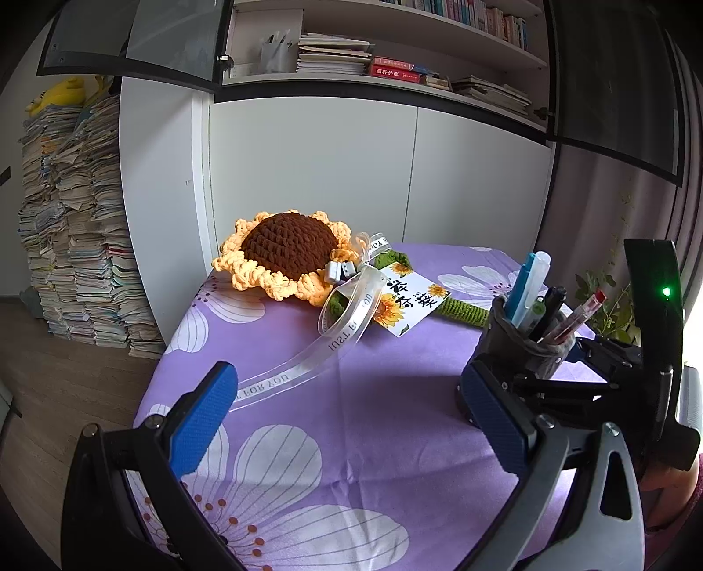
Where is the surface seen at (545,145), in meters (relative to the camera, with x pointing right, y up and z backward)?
(0.656, 0.484, -0.651)

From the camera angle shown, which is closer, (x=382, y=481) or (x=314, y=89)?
(x=382, y=481)

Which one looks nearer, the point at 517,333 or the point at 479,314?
the point at 517,333

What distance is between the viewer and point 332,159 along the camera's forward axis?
60.2 centimetres

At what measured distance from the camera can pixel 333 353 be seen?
256mm

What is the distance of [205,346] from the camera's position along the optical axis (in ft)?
0.804

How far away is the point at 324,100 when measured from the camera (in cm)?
52.1

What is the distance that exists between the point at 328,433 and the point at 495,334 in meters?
0.139

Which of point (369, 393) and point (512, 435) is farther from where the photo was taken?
point (369, 393)

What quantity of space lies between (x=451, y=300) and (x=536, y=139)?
780 mm

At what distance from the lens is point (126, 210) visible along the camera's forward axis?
0.498 meters

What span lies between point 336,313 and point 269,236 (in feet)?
0.443

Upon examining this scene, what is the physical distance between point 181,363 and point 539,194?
1.028m

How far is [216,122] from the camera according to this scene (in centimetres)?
50.2

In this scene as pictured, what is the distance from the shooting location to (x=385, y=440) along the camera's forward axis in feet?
0.585

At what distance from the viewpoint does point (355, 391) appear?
219mm

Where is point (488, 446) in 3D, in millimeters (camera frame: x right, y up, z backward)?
(109, -128, -168)
